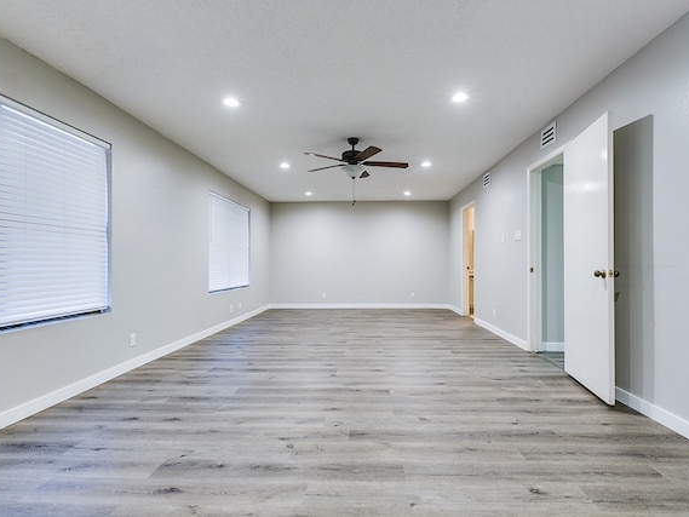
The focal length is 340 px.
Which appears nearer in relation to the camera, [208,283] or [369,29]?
[369,29]

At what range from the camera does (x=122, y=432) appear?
2170 millimetres

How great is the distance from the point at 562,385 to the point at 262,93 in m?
3.58

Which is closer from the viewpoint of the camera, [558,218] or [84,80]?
[84,80]

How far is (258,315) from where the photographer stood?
7.14 metres

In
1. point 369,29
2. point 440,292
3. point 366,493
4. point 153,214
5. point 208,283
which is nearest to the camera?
point 366,493

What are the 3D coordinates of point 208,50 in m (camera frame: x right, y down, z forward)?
(-0.92, -1.43, 2.39)

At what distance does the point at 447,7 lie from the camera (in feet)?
6.34

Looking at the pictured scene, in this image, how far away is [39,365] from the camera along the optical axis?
2518 mm

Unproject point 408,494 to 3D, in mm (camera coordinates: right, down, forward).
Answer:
(291, 1064, 1541)

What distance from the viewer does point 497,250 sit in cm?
506

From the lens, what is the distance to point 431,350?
412 cm

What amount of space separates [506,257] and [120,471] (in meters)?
4.60

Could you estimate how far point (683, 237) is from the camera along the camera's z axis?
2004 millimetres

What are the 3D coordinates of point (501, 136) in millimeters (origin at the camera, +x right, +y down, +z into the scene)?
(1832, -1422, 3930)

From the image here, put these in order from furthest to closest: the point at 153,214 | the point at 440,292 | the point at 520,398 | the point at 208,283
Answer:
the point at 440,292, the point at 208,283, the point at 153,214, the point at 520,398

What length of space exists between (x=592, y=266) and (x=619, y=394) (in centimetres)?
97

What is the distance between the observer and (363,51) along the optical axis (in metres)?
2.36

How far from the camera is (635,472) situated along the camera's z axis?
5.43 feet

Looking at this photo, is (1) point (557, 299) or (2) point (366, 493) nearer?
(2) point (366, 493)

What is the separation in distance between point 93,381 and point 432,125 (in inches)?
156

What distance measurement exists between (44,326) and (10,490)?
1265mm

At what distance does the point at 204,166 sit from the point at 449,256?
18.1ft
